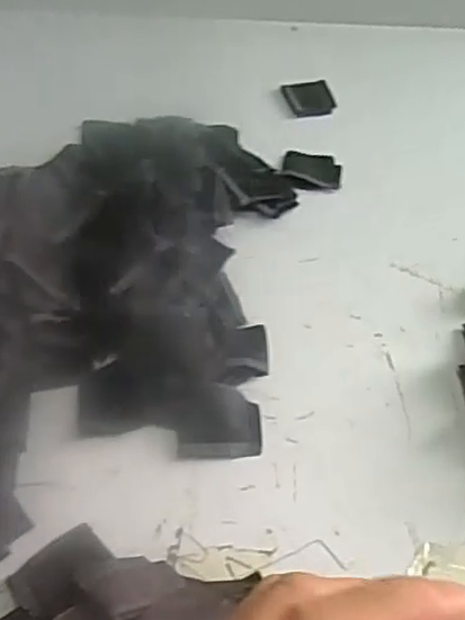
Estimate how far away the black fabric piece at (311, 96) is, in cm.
72.1
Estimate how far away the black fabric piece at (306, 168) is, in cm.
65.3
